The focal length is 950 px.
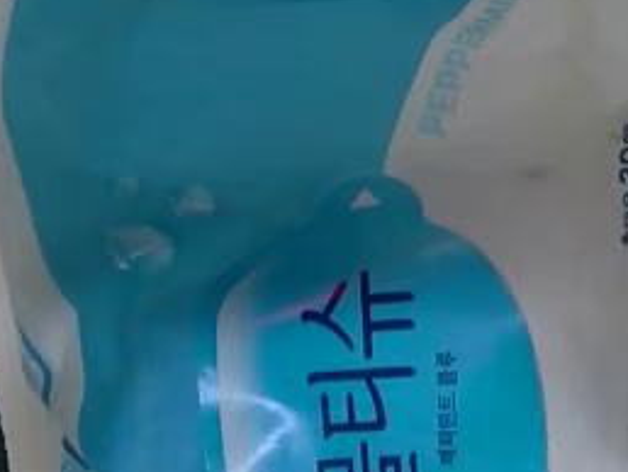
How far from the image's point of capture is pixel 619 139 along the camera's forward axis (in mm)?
104

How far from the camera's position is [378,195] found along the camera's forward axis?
10.7 centimetres

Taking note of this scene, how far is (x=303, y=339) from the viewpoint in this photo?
0.109m

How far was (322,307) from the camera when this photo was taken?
108mm

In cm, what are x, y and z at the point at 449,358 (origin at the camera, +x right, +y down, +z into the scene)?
(1.6, 1.4, 10.9)

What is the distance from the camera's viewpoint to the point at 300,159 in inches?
4.20

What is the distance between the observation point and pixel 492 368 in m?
0.110

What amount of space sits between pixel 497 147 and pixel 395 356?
0.027 meters

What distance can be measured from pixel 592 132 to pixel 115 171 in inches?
2.11

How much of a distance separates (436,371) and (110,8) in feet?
0.180

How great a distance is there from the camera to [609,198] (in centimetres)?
10.6

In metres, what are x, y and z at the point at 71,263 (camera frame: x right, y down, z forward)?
(-0.027, 0.003, 0.112)

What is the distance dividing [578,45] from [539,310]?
3.0 centimetres

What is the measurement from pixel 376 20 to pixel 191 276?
0.035m

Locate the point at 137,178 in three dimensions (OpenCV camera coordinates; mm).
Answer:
(-19, -6, 109)

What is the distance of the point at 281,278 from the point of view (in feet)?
0.356

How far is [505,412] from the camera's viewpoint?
11.1 centimetres

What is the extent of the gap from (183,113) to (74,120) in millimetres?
12
